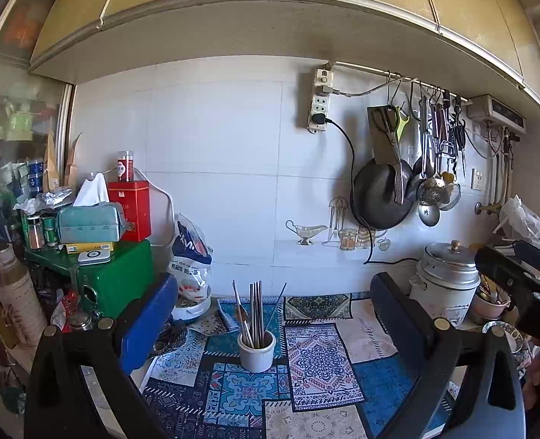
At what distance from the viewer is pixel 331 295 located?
780 millimetres

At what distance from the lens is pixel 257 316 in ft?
1.832

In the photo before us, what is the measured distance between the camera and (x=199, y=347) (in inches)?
22.47

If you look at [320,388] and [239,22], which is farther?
[320,388]

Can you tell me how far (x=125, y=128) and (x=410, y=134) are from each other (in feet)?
3.242

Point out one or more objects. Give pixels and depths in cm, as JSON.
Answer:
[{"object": "metal pot", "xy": [447, 282], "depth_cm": 52.8}, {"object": "green box", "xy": [117, 279], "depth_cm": 50.6}, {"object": "patterned cloth", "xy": [323, 358], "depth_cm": 55.4}, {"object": "tissue box", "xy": [89, 224], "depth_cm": 50.0}, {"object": "white bag", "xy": [191, 256], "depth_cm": 63.3}, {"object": "white ceramic cup", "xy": [257, 352], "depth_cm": 47.4}]

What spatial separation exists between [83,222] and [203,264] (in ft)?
1.242

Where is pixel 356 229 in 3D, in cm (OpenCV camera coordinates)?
(28.3, 3.5, 72.7)

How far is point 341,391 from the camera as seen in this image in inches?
16.93

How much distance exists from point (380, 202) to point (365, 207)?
0.161 ft

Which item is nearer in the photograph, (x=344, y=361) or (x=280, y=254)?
(x=344, y=361)

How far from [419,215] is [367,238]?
7.73 inches

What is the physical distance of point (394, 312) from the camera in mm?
87

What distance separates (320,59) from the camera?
0.582 meters

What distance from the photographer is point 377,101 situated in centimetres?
62.4

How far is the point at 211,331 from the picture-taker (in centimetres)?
63.8

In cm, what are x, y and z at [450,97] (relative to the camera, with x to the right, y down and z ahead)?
(62.9, -41.8, 53.9)

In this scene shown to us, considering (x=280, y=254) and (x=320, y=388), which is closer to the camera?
(x=320, y=388)
